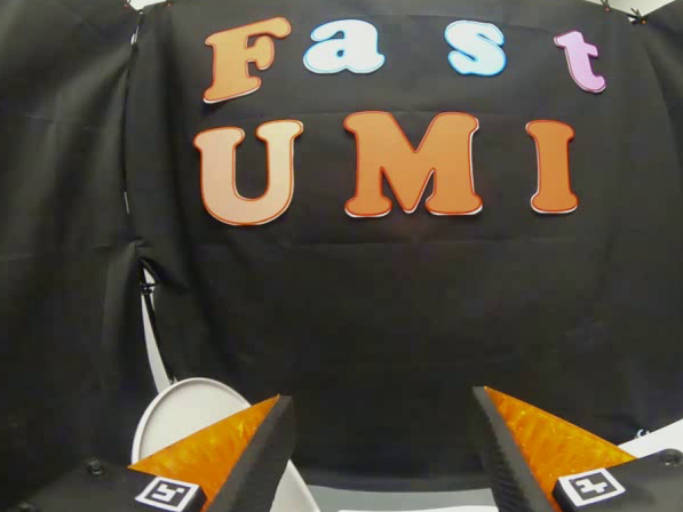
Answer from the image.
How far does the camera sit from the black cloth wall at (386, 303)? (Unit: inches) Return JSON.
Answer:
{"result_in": 43.6}
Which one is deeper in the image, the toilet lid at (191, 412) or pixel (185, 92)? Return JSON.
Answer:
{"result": "pixel (185, 92)"}
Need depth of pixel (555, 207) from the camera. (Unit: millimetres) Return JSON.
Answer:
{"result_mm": 1028}
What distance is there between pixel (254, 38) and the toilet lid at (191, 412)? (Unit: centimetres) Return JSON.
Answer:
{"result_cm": 130.6}
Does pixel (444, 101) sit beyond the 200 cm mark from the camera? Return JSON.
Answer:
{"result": false}
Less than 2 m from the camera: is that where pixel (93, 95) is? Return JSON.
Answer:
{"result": true}
